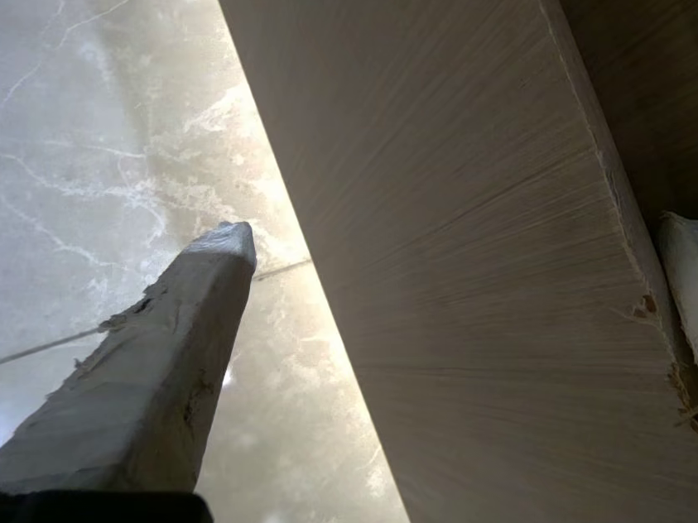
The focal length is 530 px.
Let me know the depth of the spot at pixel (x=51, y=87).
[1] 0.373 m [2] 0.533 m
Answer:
2
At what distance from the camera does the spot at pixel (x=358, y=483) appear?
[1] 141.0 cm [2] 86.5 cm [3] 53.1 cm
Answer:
3
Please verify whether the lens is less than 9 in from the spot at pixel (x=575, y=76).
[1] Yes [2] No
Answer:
1
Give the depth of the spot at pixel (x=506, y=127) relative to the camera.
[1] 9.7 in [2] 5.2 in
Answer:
2
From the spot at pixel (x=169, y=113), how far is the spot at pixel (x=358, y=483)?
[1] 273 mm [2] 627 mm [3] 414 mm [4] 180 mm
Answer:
3
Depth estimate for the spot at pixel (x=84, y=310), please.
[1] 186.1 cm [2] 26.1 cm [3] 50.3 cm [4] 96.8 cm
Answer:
3
